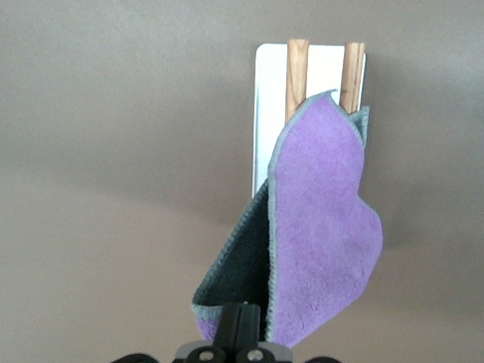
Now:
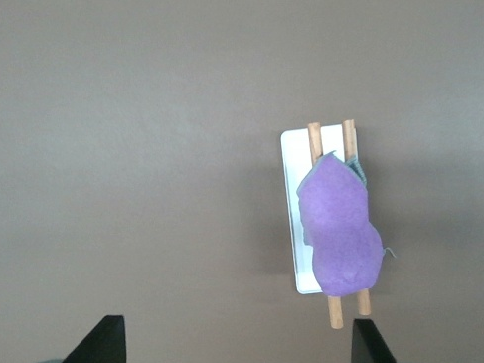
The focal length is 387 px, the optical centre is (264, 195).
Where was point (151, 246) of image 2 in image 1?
[67, 175]
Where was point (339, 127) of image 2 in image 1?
[340, 50]
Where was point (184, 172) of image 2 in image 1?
[115, 82]
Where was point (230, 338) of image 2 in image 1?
[162, 298]
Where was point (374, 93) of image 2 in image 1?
[403, 5]
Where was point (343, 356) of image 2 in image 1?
hidden
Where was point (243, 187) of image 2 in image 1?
[196, 115]
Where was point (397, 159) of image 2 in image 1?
[413, 108]
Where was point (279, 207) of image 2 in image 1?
[242, 149]
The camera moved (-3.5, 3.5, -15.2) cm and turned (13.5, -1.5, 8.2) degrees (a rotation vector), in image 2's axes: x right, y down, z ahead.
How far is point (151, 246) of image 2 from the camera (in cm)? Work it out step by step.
In image 1: (67, 175)
Lens distortion: small
Corrected for the turn = (67, 175) rotated by (-13.5, 1.5, -8.2) degrees = (81, 295)
Parallax in x = 81 - 151 = -70 px
Pixels from centre = 81 - 264 = -183 px
Depth = (focal length * move right - pixels from centre * move ahead) / parallax = (387 * (-3.5) - (-183) * (-15.2)) / (-70) = (-1354.5 - 2781.6) / (-70) = -4136.1 / (-70) = 59.1 cm
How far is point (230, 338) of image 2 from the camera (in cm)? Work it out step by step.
In image 1: (162, 298)
Lens distortion: small
Corrected for the turn = (162, 298) rotated by (-13.5, 1.5, -8.2) degrees = (187, 418)
Parallax in y = 418 - 338 = 80 px
Pixels from centre = 418 - 195 = 223 px
Depth = (focal length * move down - pixels from centre * move ahead) / parallax = (387 * 3.5 - 223 * (-15.2)) / 80 = (1354.5 - (-3389.6)) / 80 = 4744.1 / 80 = 59.3 cm
